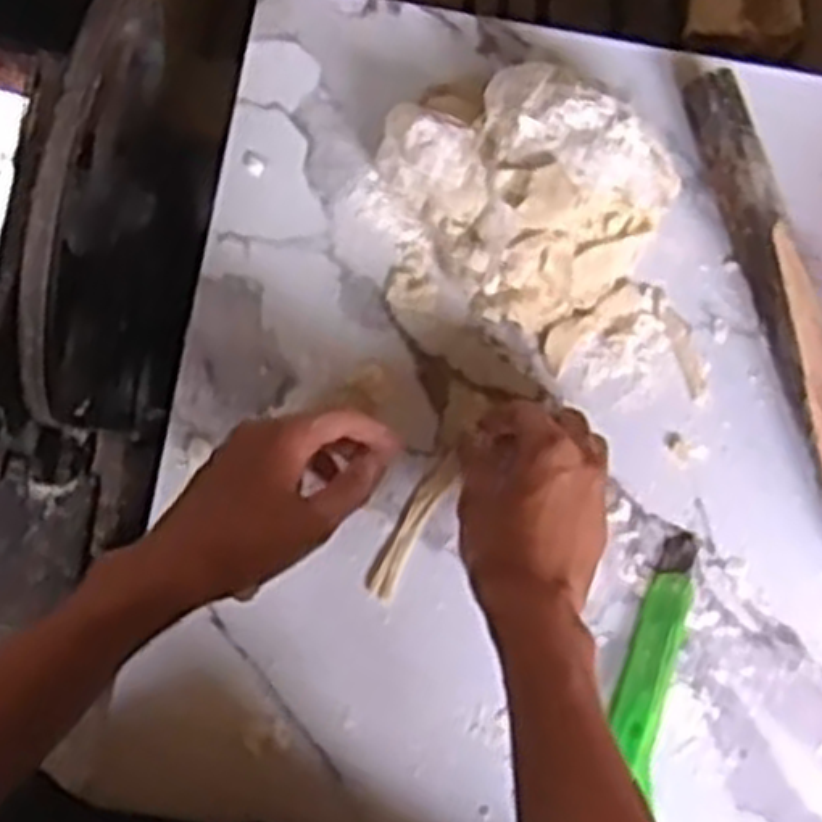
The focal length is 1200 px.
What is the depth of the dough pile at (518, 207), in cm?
69.5
